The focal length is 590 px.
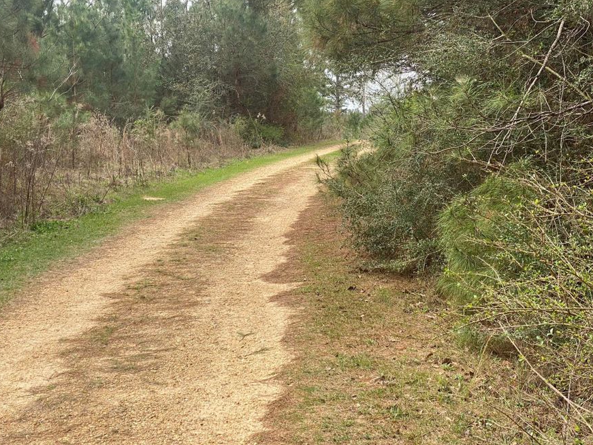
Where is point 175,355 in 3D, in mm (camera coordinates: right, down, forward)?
(-1083, 1187, 5239)

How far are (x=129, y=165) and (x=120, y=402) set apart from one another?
11.7 meters

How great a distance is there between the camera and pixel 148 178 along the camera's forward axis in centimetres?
1511

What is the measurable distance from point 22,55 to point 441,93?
24.6 feet

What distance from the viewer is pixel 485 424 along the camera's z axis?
396 centimetres

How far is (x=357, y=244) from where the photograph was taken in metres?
7.96

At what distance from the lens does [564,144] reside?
540 cm

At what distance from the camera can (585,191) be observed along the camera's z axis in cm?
362

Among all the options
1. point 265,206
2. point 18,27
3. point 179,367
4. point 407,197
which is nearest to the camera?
point 179,367

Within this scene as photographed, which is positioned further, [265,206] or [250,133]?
[250,133]

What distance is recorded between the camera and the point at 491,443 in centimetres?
357

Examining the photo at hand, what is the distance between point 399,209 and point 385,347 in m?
2.15

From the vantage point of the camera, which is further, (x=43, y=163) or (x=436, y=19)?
(x=43, y=163)

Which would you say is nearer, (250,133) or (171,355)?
(171,355)

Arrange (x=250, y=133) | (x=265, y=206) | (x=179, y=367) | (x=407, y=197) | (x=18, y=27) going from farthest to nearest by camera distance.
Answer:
1. (x=250, y=133)
2. (x=265, y=206)
3. (x=18, y=27)
4. (x=407, y=197)
5. (x=179, y=367)

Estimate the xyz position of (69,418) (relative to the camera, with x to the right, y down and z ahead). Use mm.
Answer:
(-1618, 1391, 4169)

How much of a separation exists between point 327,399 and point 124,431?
4.79 feet

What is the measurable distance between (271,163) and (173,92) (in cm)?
856

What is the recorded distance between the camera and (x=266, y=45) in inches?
1059

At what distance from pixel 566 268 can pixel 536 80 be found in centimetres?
330

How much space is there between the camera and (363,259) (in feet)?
26.3

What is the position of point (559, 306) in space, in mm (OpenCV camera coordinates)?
(1372, 437, 3051)

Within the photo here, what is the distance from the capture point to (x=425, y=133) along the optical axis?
671 centimetres
